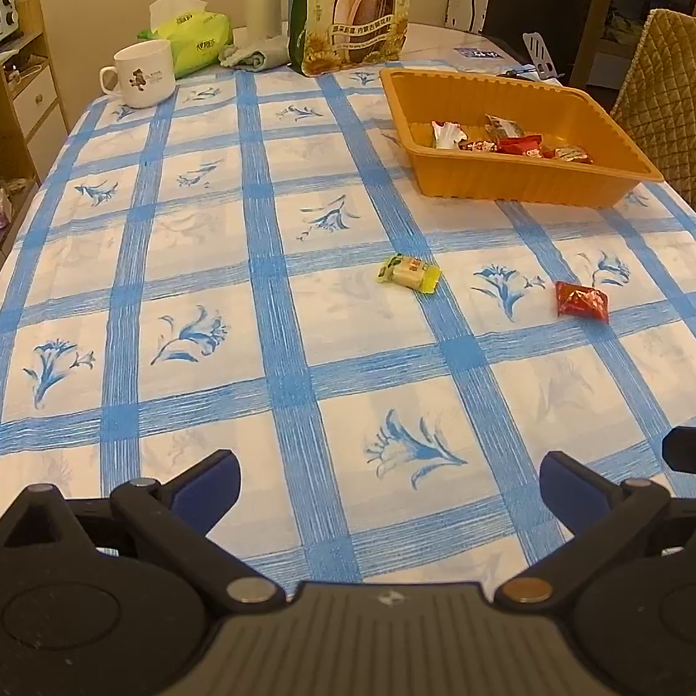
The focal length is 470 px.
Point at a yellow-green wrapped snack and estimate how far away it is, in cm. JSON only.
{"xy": [410, 273], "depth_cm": 35.6}
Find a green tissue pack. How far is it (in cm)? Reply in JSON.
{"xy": [194, 33], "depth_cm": 58.2}
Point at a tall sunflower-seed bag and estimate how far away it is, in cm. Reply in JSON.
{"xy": [354, 5], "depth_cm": 55.7}
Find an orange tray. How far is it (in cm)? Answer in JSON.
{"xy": [530, 184], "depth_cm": 42.4}
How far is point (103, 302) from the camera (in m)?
0.327
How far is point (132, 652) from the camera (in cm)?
4.2
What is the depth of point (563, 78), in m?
1.096
